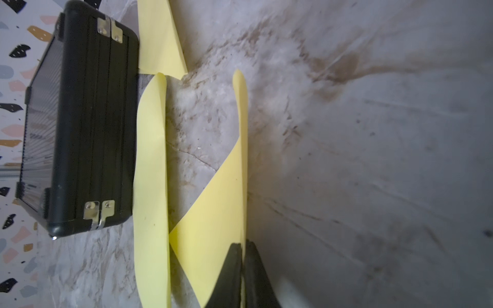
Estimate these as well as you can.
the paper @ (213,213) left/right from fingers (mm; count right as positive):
-22
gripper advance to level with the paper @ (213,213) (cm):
3
